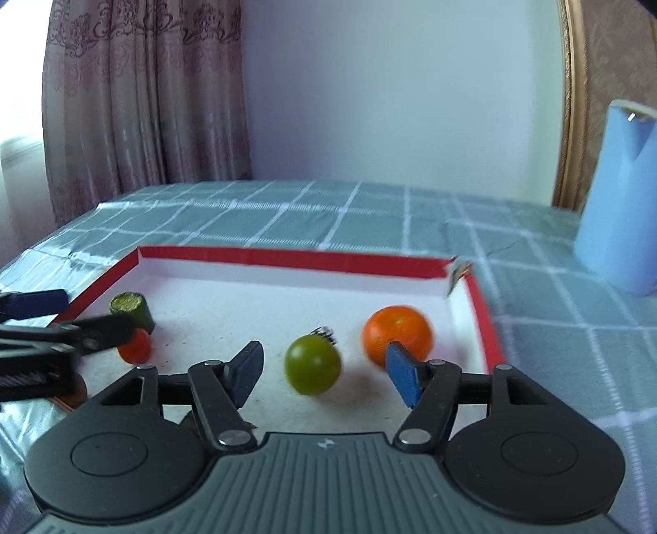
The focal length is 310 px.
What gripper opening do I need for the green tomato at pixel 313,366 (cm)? 3.3cm
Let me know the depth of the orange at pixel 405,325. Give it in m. 0.176m
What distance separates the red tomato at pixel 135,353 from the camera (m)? 0.180m
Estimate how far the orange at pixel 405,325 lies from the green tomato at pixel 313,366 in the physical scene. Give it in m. 0.059m
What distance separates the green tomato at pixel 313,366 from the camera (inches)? 6.4in
